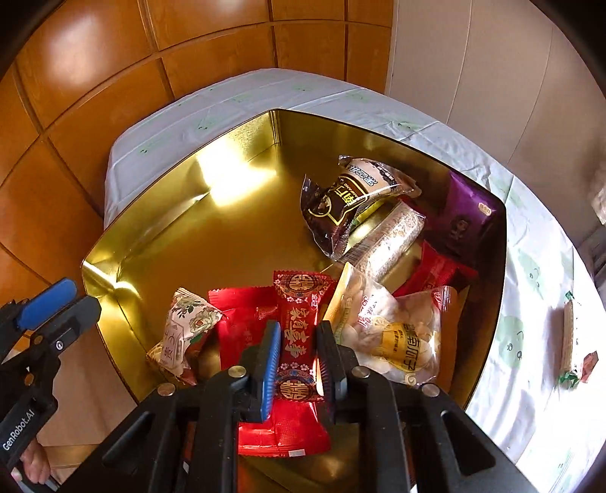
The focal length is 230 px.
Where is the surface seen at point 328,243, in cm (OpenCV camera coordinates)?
(2.2, -1.5, 16.4)

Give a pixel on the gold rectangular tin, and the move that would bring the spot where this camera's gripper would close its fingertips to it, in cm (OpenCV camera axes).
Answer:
(159, 224), offset (-14.1, -7.8, 7.5)

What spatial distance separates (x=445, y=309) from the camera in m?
0.12

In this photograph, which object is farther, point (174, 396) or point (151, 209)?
point (151, 209)

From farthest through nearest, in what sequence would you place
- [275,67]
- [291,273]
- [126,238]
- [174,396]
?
[275,67], [126,238], [291,273], [174,396]

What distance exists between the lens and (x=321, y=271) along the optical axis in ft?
0.58

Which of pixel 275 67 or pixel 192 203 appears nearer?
pixel 192 203

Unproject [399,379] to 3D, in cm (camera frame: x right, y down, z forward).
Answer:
(5.5, 6.2, 10.6)

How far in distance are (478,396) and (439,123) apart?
1.347 feet

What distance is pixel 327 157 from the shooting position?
0.801 feet

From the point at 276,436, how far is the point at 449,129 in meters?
0.47

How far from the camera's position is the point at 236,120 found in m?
0.32

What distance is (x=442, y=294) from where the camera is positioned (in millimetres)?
129

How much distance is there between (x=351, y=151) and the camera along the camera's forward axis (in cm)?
22.0

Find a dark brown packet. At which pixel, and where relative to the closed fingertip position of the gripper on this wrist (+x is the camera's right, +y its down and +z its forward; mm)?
(349, 197), offset (37, -87, 39)

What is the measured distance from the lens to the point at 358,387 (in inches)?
2.84

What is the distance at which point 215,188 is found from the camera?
0.769ft

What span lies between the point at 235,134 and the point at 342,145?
0.12m

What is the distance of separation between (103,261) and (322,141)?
0.26m
